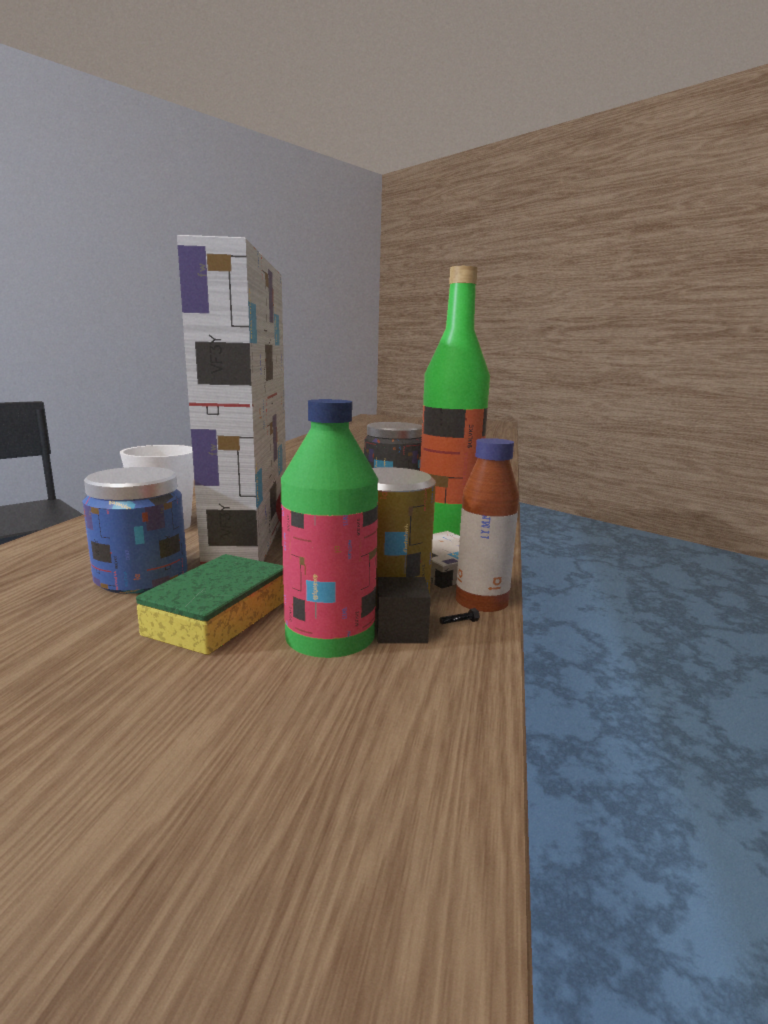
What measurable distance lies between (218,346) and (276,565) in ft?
0.64

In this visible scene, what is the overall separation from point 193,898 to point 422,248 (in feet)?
15.68

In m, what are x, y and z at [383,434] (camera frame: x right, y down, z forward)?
(-0.001, -0.106, 0.743)

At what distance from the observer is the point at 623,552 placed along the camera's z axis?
10.307 ft

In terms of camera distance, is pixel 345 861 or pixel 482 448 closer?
pixel 345 861

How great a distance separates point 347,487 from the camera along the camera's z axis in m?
0.35

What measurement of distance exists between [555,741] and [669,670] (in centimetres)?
65.7

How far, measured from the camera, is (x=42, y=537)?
608 millimetres

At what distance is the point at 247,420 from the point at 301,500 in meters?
0.17

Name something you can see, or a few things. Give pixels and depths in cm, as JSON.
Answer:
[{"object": "sponge", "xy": [210, 603], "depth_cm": 38.9}]

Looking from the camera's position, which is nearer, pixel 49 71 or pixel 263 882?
pixel 263 882

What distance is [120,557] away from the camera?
1.508 feet

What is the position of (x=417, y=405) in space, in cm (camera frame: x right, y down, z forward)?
(29.1, -92.5, 473.2)

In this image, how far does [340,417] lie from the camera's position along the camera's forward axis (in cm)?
35.9

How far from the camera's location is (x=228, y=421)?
0.49 metres

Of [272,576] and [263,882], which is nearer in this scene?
[263,882]

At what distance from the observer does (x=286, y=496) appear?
36.6 centimetres

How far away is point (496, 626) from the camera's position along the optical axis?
1.431 feet
